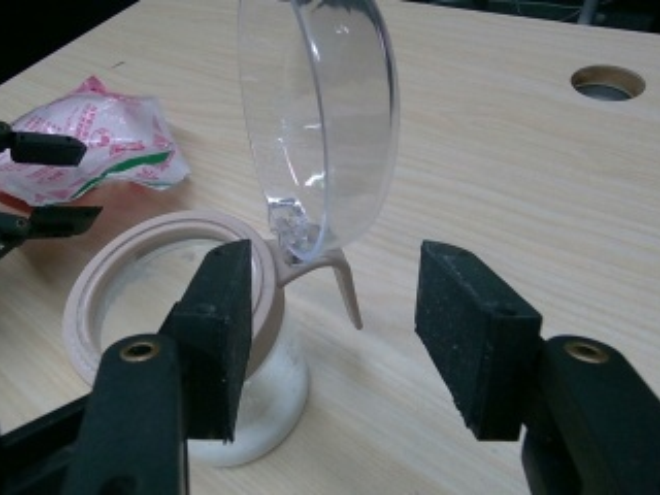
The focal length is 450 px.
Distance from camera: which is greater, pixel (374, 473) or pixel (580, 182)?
Pixel (580, 182).
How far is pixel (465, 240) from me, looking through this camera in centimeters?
28 cm.
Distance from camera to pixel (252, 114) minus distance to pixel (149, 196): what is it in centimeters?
-17 cm.
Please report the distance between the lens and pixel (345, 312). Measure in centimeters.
25 cm.
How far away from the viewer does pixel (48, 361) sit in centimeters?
25 cm.
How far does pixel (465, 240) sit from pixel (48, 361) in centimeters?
26 cm.
